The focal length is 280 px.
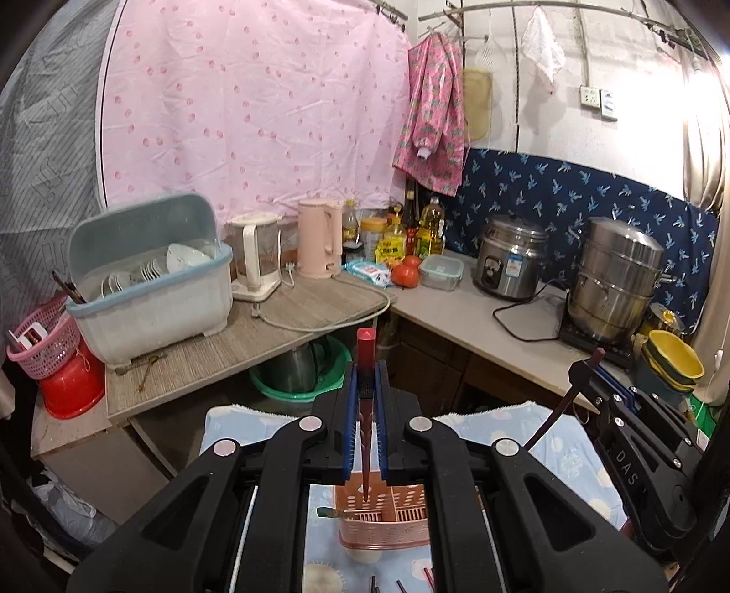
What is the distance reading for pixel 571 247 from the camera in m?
0.884

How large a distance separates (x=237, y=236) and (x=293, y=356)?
14.94 inches

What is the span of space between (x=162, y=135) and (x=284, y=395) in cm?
80.6

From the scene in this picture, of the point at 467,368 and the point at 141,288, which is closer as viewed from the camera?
the point at 141,288

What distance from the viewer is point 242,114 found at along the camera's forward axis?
627mm

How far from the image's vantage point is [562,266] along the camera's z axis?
37.33 inches

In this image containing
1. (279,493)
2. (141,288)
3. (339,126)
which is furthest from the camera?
(339,126)

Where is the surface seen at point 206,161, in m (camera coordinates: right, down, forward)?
(-0.432, -0.366, 0.609)

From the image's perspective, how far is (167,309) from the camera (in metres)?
0.465

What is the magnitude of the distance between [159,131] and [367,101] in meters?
0.796

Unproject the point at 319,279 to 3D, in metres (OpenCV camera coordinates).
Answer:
(-0.149, -0.055, 0.899)

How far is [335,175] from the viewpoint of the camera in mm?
987

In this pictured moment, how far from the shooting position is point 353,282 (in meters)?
0.890

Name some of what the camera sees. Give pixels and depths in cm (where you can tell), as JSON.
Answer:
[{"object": "light blue cloth", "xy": [570, 452], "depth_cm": 35.8}, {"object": "pink kettle", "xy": [320, 237], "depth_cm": 84.5}, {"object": "red chopstick", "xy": [366, 340], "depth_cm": 10.9}, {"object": "pink utensil basket", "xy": [388, 520]}, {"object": "dish box", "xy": [151, 292], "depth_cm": 42.3}]

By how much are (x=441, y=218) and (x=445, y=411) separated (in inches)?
29.50

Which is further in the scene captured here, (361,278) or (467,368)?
(361,278)

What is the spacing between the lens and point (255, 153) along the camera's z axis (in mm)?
720

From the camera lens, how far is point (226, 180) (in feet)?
2.236
